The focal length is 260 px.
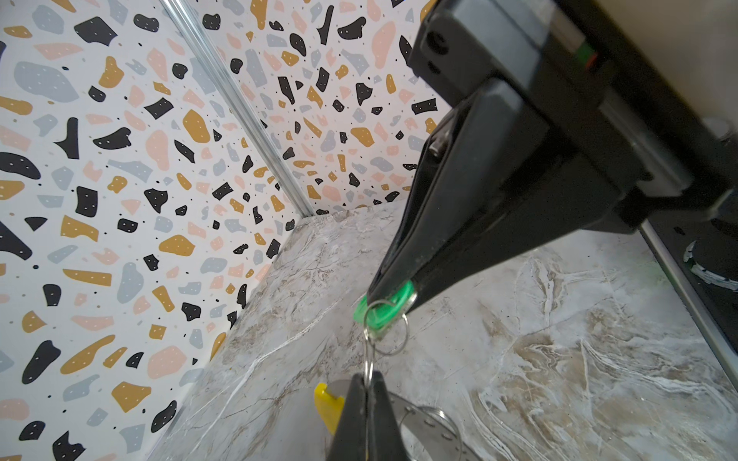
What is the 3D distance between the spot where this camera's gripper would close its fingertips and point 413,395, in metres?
0.28

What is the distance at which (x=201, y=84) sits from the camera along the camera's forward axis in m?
0.60

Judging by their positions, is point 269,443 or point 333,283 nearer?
point 269,443

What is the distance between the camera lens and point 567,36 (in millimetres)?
66

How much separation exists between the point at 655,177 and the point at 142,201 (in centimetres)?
64.5

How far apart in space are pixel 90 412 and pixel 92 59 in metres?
0.54

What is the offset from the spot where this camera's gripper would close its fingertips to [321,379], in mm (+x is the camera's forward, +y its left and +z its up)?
(303, 64, -145)

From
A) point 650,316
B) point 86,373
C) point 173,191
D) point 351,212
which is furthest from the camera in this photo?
point 351,212

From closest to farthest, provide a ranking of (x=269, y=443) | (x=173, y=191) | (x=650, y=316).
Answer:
(x=650, y=316) → (x=269, y=443) → (x=173, y=191)

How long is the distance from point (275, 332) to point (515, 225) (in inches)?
20.08

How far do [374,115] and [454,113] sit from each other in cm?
57.1

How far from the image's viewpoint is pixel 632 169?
70 mm

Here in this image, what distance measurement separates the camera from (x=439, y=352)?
1.162 feet

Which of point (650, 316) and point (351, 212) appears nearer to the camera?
point (650, 316)

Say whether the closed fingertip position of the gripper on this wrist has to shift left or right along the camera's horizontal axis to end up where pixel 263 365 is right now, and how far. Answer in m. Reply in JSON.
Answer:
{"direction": "left", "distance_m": 0.179}

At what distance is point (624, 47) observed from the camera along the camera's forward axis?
6.5 centimetres

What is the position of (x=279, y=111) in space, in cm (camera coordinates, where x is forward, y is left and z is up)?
(66.2, 21.6, 31.6)

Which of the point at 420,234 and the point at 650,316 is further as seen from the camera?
the point at 650,316

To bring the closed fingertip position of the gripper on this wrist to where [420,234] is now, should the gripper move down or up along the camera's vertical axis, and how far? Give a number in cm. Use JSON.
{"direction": "up", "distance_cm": 5.4}

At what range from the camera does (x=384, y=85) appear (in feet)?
1.82

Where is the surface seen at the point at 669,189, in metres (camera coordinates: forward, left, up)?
(0.078, -0.092, 0.015)

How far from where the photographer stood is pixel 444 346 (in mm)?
356

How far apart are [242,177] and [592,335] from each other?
738 mm

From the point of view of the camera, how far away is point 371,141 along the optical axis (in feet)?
2.12

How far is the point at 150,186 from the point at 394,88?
52.3 centimetres

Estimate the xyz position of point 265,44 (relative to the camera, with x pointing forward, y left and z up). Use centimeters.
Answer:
(56.8, 21.7, 41.0)

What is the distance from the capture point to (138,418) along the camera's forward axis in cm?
44.2
